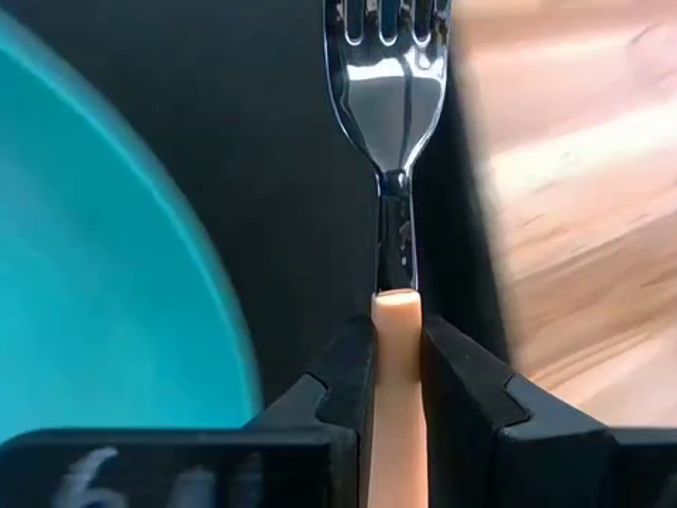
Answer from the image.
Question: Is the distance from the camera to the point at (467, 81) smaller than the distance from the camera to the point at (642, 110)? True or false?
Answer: True.

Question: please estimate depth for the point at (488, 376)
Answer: Roughly 0.072 m.

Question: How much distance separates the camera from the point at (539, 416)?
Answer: Roughly 0.060 m.

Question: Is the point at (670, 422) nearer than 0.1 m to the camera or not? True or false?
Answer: False.

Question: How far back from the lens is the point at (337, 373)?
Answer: Roughly 0.074 m.

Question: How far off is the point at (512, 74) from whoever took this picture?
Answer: Roughly 0.199 m.

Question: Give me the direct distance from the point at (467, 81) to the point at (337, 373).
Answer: Roughly 0.157 m.

